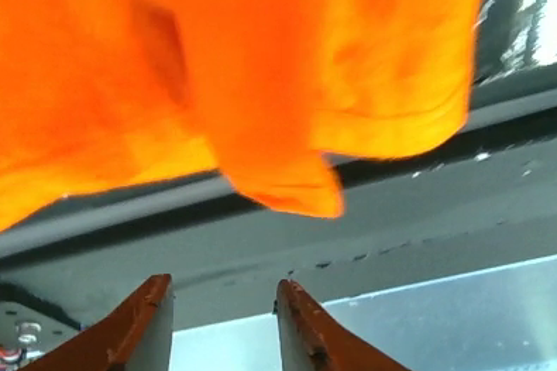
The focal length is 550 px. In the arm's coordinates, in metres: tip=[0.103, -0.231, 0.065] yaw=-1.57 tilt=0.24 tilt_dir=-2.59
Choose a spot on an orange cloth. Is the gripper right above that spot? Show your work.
Orange cloth: at (10, 40)
Spot straight below the gripper: (211, 160)
Gap right in the picture ≈ -0.045 m
Gap up in the picture ≈ 0.048 m
Picture right, in the arm's axes = (cos(yaw), sin(yaw)) = (cos(-1.57), sin(-1.57)) = (0.001, -1.000)
Picture up, in the arm's axes = (-sin(yaw), cos(yaw)) = (1.000, 0.001)
Move = gap right × picture right + gap up × picture up = -0.045 × (0.001, -1.000) + 0.048 × (1.000, 0.001) = (0.048, 0.045) m
Target = tip + move = (0.103, -0.231) + (0.048, 0.045) = (0.151, -0.186) m
Length of the move = √(0.048² + 0.045²) = 0.066 m
Lined up (within 0.02 m)? 0.066 ≥ 0.02, so no
